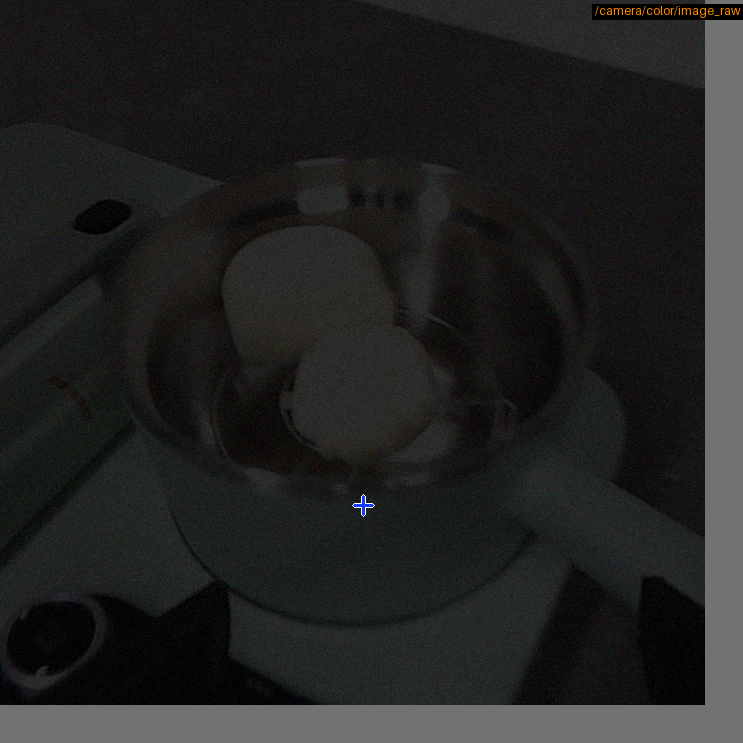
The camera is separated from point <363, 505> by 22.7 cm.
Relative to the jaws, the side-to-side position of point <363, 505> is 2.0 cm left.
